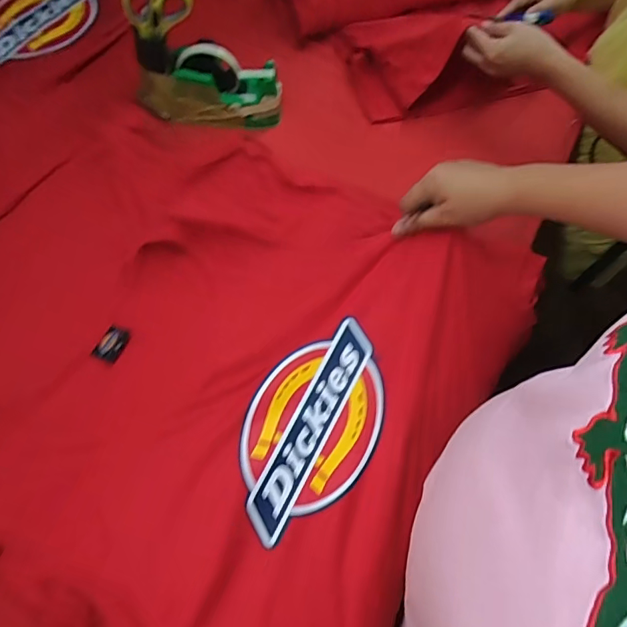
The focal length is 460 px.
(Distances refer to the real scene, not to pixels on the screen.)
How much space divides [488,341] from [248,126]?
0.448 meters

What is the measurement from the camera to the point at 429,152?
2.439 feet

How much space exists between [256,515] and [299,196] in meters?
0.381

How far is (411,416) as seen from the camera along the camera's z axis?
568 millimetres

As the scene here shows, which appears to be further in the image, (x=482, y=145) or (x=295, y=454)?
(x=482, y=145)

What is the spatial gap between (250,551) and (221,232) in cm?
34.7

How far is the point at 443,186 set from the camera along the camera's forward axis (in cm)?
49.6

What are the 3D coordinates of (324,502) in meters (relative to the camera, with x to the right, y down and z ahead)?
(0.011, 0.190, 0.462)

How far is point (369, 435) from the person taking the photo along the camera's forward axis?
488mm

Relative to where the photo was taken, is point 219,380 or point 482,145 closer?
point 219,380

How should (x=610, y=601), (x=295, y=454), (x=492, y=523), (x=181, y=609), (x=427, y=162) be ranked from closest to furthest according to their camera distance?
(x=610, y=601) < (x=492, y=523) < (x=181, y=609) < (x=295, y=454) < (x=427, y=162)

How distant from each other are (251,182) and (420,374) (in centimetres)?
32.1

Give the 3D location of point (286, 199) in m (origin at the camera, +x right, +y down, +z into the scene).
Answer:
(-0.035, -0.146, 0.588)

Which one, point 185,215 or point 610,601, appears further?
point 185,215

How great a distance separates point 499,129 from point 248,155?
0.424 metres

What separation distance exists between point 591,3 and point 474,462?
0.796m

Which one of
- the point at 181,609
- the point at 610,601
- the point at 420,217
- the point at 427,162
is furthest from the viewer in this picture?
the point at 427,162

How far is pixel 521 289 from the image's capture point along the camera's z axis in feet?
1.826

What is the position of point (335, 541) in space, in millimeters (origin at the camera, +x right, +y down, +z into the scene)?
(22, 232, 466)

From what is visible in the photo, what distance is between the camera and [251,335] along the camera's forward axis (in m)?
0.533

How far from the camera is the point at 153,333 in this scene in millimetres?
520

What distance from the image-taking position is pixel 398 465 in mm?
557

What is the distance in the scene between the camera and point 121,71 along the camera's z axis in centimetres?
64.6
